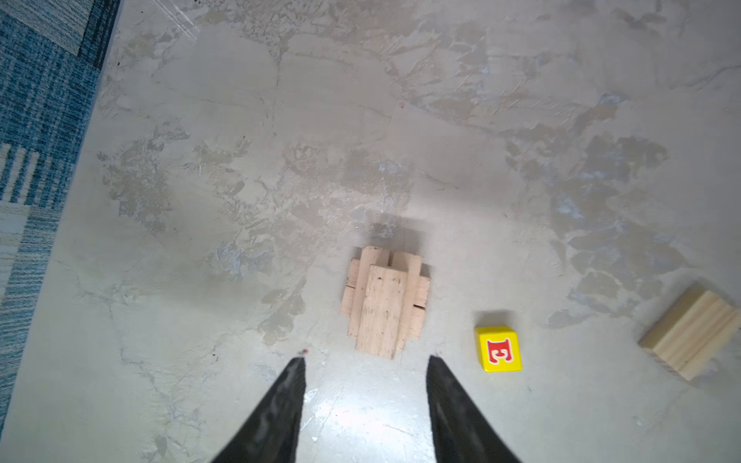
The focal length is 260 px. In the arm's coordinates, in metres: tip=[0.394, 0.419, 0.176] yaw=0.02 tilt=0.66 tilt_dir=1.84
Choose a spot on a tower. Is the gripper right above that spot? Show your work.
Tower: pixel (381, 305)
Spot straight below the gripper: (389, 324)
Error right in the image ≈ -0.006 m
Error up in the image ≈ 0.012 m
Image right, in the arm's axes = (cos(yaw), sin(yaw)) = (cos(0.02), sin(0.02)) = (1.000, 0.020)
Image up, in the arm's axes = (-sin(yaw), cos(yaw)) = (-0.020, 1.000)
Move = error right × image right + error up × image up = -0.006 × (1.000, 0.020) + 0.012 × (-0.020, 1.000) = (-0.006, 0.012) m
New position = tip + move = (0.394, 0.419) + (-0.006, 0.012) = (0.388, 0.431) m
Distance to move = √((-0.006)² + 0.012²) = 0.013 m
Lined up (within 0.02 m)? 0.013 < 0.02, so yes
